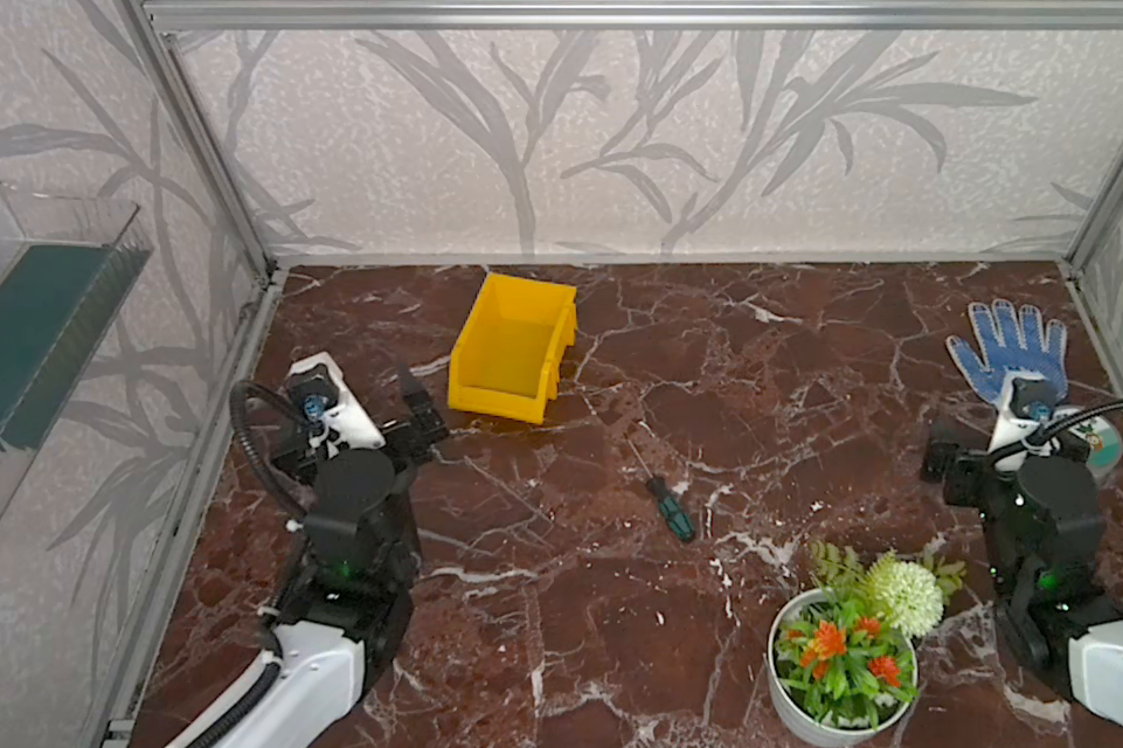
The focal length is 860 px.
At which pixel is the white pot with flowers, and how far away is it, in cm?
(841, 653), 68.9 cm
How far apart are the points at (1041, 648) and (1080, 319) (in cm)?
67.4
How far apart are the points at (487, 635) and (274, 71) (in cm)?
70.7
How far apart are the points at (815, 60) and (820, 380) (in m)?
0.398
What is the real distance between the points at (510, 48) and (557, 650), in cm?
68.4
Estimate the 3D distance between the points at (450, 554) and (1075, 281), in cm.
96.6
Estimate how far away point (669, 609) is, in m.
0.913
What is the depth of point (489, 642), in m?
0.890
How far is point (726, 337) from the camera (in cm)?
115.7
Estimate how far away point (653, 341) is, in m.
1.150
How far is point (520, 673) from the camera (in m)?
0.870
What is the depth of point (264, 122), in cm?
109.5
